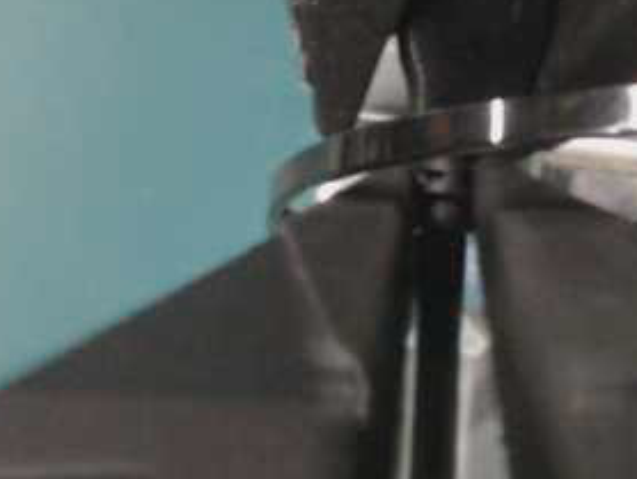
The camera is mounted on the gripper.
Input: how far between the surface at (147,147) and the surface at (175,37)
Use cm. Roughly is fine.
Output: Around 2 centimetres.
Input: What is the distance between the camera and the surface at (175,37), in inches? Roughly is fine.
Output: It's 9 inches away.
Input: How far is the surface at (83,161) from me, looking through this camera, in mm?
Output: Its depth is about 220 millimetres.
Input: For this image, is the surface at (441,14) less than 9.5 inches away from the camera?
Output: yes
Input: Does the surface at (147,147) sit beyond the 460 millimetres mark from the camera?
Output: no
